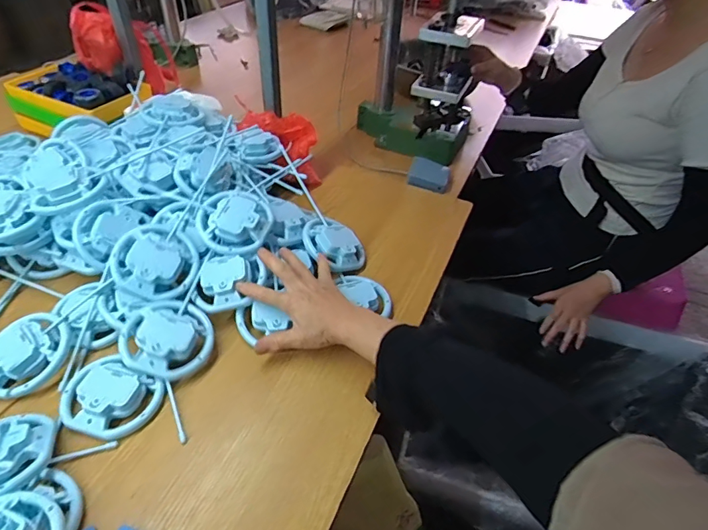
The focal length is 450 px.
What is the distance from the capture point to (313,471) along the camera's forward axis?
469 mm

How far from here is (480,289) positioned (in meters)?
1.20

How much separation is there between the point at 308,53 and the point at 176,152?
63.19 inches

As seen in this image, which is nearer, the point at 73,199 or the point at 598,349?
the point at 73,199

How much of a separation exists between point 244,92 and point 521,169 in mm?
1203

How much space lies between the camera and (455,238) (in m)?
0.77

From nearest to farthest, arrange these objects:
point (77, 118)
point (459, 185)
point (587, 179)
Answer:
point (77, 118), point (459, 185), point (587, 179)

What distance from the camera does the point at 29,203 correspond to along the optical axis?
0.60 meters

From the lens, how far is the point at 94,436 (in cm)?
47.6

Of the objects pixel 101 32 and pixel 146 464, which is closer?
pixel 146 464

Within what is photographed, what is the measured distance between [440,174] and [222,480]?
72.2 cm

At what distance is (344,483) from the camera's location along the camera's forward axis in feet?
1.52

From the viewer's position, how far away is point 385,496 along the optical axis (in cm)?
64.6

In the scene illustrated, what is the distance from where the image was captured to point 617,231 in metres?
1.06

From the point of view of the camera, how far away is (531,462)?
1.336ft

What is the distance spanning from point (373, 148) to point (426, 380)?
2.413 ft

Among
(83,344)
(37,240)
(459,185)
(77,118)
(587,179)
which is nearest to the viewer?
(83,344)

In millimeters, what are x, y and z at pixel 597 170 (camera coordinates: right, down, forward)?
(573, -222, 1058)

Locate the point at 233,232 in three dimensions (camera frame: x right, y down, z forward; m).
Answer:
(-0.163, -0.044, 0.610)

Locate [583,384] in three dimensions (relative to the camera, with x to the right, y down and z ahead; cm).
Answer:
(62.7, 32.7, 123.2)

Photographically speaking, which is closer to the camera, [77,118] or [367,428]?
[367,428]

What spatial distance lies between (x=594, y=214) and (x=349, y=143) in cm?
60.8

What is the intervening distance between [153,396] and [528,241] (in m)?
1.05
